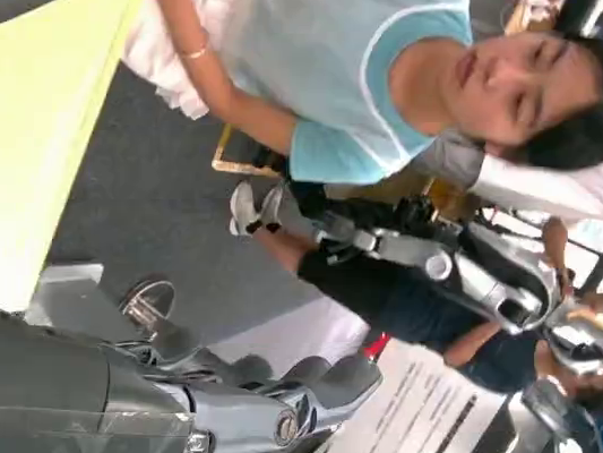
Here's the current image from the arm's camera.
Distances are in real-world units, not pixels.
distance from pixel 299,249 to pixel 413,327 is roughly 2 feet
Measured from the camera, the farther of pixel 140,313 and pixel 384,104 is pixel 140,313.
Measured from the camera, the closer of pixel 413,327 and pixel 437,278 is pixel 437,278.
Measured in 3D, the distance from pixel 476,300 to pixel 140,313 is 5 feet.
